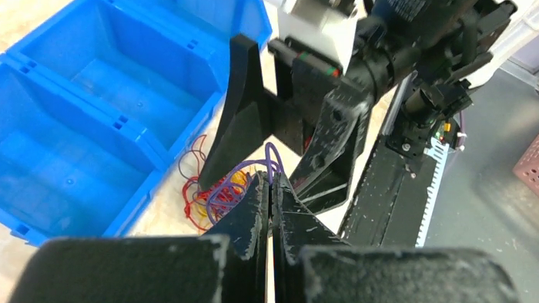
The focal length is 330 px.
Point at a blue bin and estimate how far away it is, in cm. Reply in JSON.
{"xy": [41, 161], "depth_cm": 46.2}
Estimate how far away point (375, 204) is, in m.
0.546
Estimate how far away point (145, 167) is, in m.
0.458
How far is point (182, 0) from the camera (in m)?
0.617
